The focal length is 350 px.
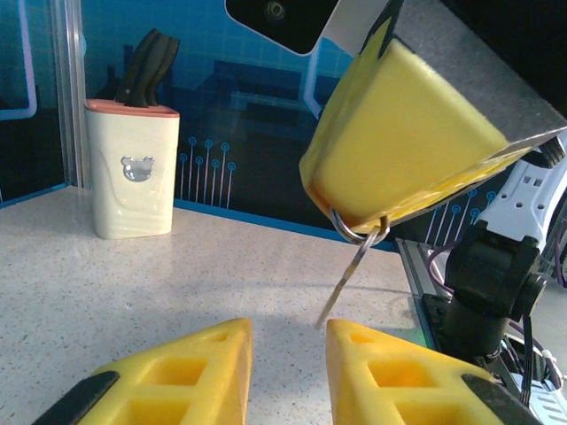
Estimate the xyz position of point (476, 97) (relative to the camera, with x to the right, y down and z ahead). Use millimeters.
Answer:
(43, -25, 76)

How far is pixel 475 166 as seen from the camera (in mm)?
76

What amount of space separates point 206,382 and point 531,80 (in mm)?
108

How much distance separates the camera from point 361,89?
0.251ft

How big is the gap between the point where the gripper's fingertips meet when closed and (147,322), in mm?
342

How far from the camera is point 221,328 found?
83 mm

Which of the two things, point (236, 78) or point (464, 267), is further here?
point (236, 78)

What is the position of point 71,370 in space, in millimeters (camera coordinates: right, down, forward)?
(-194, 145, 312)

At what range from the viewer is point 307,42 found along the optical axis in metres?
0.142

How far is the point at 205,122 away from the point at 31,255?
394 mm

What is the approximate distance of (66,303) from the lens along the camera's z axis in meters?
0.393

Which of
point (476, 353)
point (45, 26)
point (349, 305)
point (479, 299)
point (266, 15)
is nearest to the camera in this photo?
point (266, 15)

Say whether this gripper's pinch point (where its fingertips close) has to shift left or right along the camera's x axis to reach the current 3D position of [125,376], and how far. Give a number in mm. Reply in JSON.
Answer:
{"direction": "left", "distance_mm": 30}

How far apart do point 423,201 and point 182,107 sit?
705mm

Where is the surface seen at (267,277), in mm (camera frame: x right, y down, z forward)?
(-23, 97, 511)

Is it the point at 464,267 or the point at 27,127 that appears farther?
the point at 27,127

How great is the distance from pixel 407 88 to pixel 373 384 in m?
0.059

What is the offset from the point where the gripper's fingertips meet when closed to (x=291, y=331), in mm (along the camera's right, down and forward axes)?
(8, 106, 312)

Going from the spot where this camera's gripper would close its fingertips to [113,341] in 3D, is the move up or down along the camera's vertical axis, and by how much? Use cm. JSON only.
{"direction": "down", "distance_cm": 9.9}

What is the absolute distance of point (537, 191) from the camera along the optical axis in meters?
0.352

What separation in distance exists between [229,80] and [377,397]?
2.297 feet

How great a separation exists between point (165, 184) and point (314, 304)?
0.302 m

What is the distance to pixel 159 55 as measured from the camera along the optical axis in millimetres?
540

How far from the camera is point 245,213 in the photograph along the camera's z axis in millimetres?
757

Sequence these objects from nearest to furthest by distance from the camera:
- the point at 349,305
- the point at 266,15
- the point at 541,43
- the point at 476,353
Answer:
the point at 541,43 < the point at 266,15 < the point at 476,353 < the point at 349,305

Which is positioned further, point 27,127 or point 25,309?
point 27,127

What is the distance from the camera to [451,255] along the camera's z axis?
382mm
